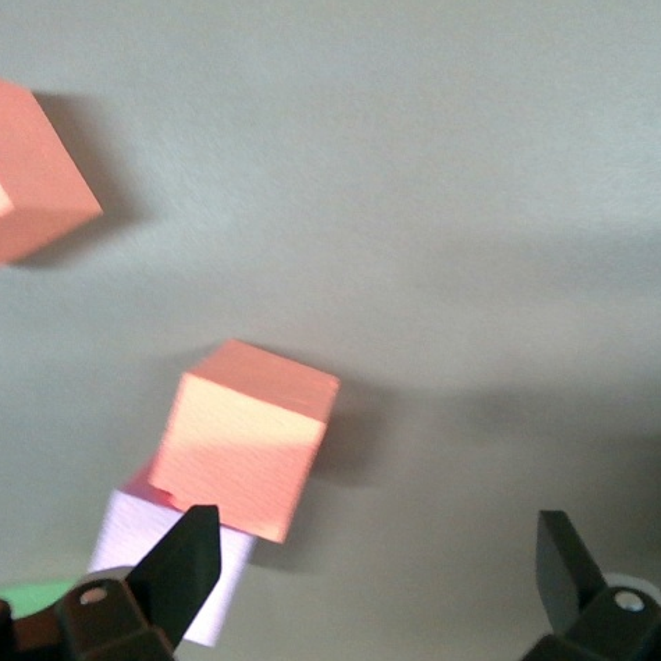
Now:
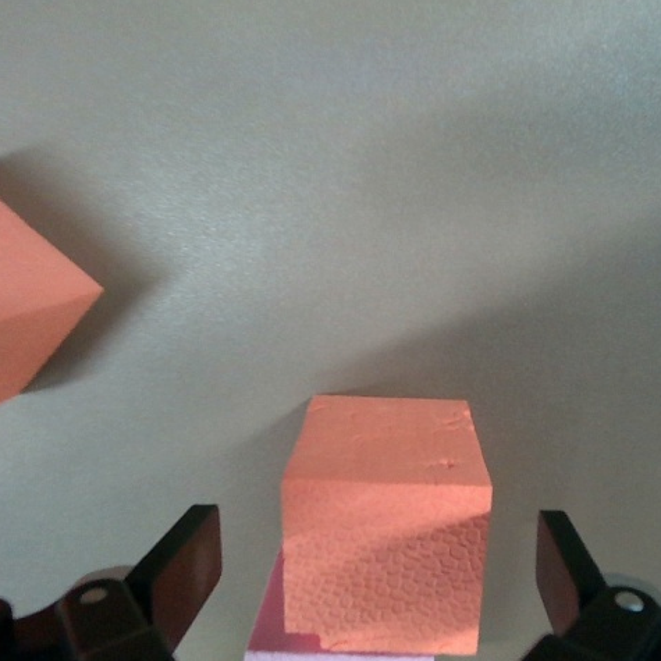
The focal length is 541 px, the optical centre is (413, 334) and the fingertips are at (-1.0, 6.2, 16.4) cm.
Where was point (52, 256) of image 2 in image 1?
[73, 175]
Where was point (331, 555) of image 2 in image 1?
[202, 439]
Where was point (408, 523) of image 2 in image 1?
[261, 432]
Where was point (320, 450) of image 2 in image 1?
[221, 368]
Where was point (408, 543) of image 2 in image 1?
[256, 446]
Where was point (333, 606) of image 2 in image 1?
[191, 475]
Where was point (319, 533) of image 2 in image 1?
[198, 419]
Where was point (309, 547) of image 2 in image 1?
[189, 428]
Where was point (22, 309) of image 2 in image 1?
[43, 204]
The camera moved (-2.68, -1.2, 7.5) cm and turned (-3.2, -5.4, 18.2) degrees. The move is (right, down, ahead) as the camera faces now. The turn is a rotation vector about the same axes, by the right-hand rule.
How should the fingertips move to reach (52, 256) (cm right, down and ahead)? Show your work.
In image 1: (73, 175)
Lens distortion: small
With the camera's turn undone = (73, 175) rotated by (3.2, 5.4, -18.2) degrees = (101, 254)
Disparity in x = 101 - 52 = 49 px
Pixels from centre = 101 - 413 = -312 px
Depth = (focal length × move right - pixels from centre × move ahead) / disparity = (541 × (-2.68) - (-312) × 7.5) / 49 = (-1449.88 - (-2340)) / 49 = 890.12 / 49 = 18.2 cm
Right of the camera ≈ -12.3 cm
Down from the camera ≈ -2.6 cm
From the fingertips = (right, down, depth) - fingertips = (-12.3, -2.6, 18.2) - (-1.0, 6.2, 16.4) = (-11.3, -8.8, 1.8) cm
Would closing now pinch that exact spot? no
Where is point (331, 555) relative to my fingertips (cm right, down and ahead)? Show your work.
In image 1: (202, 439)
Lens distortion: small
With the camera's turn undone = (202, 439) rotated by (3.2, 5.4, -18.2) degrees = (297, 456)
Disparity in y = 456 - 555 = -99 px
Pixels from centre = 456 - 334 = 122 px
Depth = (focal length × move down - pixels from centre × move ahead) / disparity = (541 × (-1.2) - 122 × 7.5) / (-99) = (-649.2 - 915) / (-99) = -1564.2 / (-99) = 15.8 cm
Right of the camera = (x - centre x) × depth / focal length = (331 - 413) × 15.8 / 541 = -2.4 cm
Down from the camera = (y - centre y) × depth / focal length = (555 - 334) × 15.8 / 541 = 6.5 cm
From the fingertips = (right, down, depth) - fingertips = (-2.4, 6.5, 15.8) - (-1.0, 6.2, 16.4) = (-1.4, 0.3, -0.6) cm
Would closing now pinch that exact spot? yes
